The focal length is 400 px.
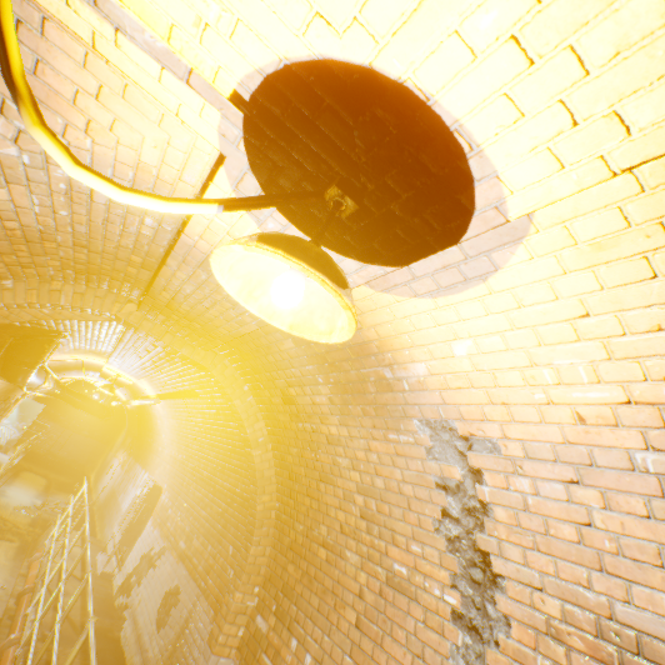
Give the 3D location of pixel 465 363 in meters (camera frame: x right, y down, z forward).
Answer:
(0.66, 0.15, 1.97)

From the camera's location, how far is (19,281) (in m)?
3.78

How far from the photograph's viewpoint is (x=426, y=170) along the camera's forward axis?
1190 millimetres

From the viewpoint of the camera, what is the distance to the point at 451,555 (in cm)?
246

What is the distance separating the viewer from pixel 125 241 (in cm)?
285

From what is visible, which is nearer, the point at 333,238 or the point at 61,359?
the point at 333,238

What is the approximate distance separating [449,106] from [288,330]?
87 centimetres

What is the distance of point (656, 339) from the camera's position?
1.27 m

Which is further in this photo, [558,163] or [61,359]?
[61,359]

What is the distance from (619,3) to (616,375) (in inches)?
46.8

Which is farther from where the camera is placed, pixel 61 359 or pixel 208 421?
pixel 61 359

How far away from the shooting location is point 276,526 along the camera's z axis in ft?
15.1

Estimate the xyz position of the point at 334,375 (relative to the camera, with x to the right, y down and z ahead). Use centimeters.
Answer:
(2, 32, 304)

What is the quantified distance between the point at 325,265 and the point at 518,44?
2.17ft

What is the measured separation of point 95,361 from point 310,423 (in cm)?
945

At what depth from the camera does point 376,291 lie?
209cm

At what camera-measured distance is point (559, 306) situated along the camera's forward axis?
145cm

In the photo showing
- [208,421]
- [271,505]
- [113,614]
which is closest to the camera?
[271,505]

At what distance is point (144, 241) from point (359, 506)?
257 cm

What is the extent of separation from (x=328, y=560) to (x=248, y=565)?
1.29 meters

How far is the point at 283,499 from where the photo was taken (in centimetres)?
455

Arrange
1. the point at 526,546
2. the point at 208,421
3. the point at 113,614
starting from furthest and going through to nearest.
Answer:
the point at 113,614
the point at 208,421
the point at 526,546

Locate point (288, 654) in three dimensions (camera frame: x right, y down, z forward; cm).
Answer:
(-37, 276, 364)
